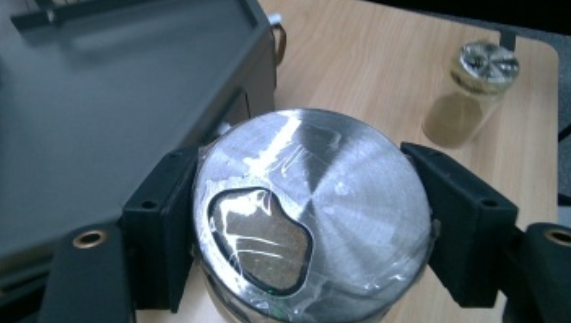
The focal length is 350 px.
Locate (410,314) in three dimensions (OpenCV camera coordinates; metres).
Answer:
(0.118, 0.144, 0.345)

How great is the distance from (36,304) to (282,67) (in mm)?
523

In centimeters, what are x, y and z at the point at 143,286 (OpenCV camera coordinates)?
(-3.1, 2.8, 7.7)

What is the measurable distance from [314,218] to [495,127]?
0.50 m

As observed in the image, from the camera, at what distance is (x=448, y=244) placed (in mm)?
87

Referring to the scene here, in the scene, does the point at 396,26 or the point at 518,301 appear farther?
the point at 396,26

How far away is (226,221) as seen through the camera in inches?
3.33

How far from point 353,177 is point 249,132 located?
0.03 metres

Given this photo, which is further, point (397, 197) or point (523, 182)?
point (523, 182)

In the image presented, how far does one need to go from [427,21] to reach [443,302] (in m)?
0.49

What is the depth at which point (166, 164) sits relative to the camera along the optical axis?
0.306ft

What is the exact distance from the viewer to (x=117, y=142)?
29.2 cm

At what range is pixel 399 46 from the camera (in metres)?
0.60

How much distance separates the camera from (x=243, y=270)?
79 millimetres

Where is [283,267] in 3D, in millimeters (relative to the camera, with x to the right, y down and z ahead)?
(0, 24, 80)

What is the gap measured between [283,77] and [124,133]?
30.3 centimetres

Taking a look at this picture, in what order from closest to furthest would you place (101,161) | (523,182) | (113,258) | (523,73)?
1. (113,258)
2. (101,161)
3. (523,182)
4. (523,73)

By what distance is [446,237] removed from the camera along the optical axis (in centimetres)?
8.8

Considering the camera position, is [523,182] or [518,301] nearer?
[518,301]

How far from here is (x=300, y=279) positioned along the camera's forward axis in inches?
3.10

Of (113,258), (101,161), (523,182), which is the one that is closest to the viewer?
(113,258)

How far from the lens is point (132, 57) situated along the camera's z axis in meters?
0.35

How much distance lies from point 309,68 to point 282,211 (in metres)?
0.50
